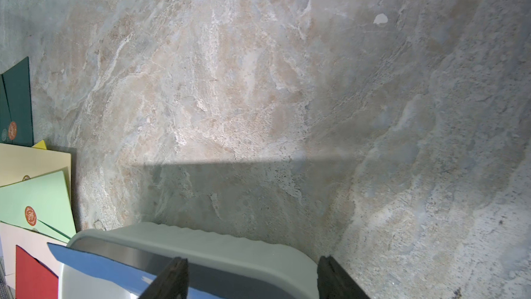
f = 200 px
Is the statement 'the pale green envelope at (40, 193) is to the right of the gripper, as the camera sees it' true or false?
false
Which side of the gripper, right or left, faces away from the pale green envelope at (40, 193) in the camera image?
right
